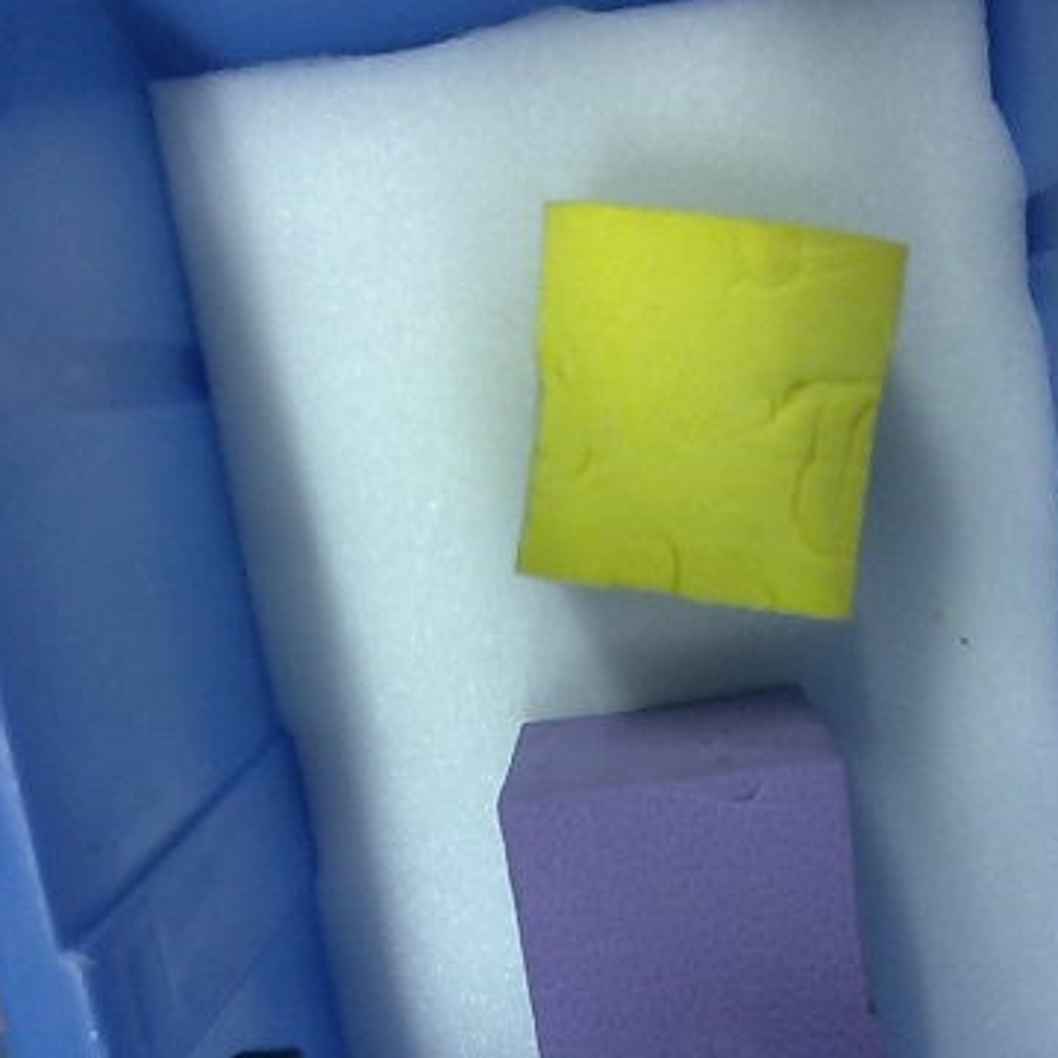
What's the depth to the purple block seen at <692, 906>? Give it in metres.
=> Close to 0.236 m.
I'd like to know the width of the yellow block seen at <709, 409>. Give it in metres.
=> About 0.056 m, judging by the image.
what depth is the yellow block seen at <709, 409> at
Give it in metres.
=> It's about 0.223 m away.
